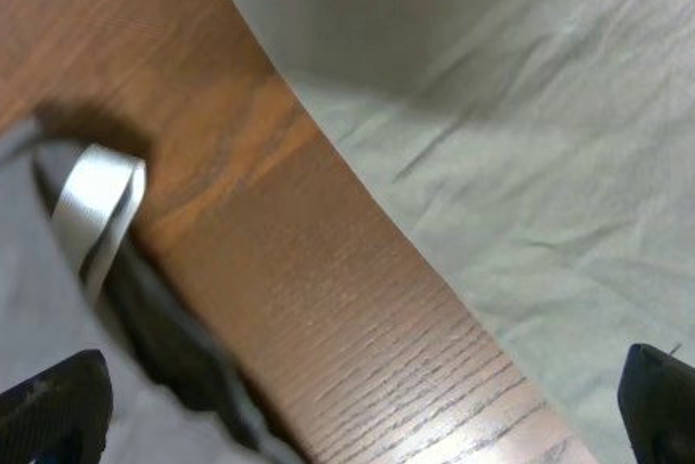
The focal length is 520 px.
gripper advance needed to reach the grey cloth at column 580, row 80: 0.140 m
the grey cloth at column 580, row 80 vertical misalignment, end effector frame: 0.028 m up
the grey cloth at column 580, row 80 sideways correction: 0.088 m to the right
